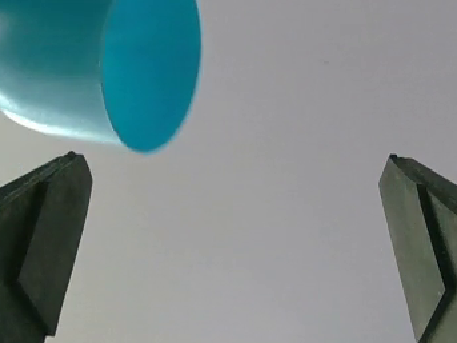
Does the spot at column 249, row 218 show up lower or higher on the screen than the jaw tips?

lower

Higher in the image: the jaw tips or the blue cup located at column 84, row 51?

the blue cup located at column 84, row 51

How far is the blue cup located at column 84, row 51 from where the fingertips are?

7.7cm

